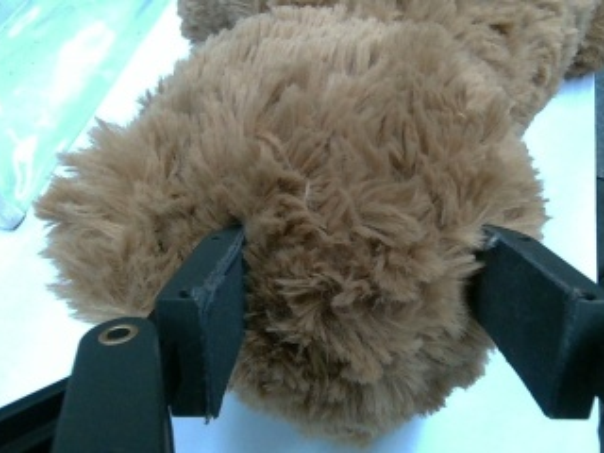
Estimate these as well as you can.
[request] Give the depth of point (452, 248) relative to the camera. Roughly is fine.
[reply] 8cm
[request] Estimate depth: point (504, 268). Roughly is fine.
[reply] 8cm
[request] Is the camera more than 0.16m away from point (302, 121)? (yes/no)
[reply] no
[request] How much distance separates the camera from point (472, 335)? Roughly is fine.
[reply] 9cm
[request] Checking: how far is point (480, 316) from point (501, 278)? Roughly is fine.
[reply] 1cm
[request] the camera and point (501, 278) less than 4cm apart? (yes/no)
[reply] no
